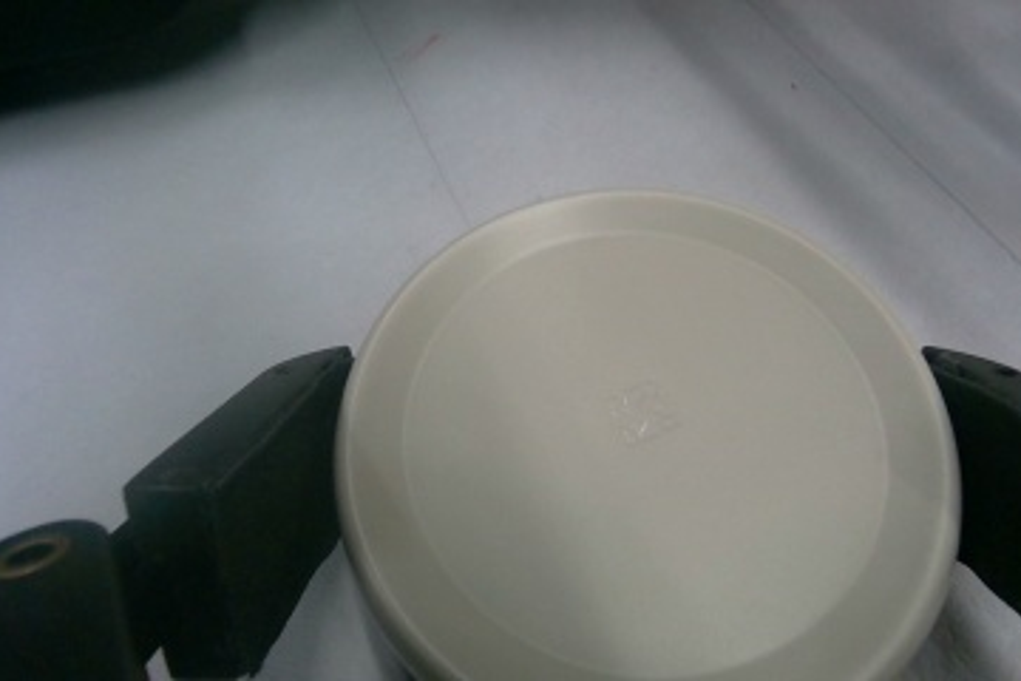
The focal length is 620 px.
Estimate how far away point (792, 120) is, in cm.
13.8
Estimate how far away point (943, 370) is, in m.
0.081
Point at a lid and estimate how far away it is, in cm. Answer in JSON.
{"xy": [648, 495], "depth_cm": 7.0}
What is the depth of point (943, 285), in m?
0.116
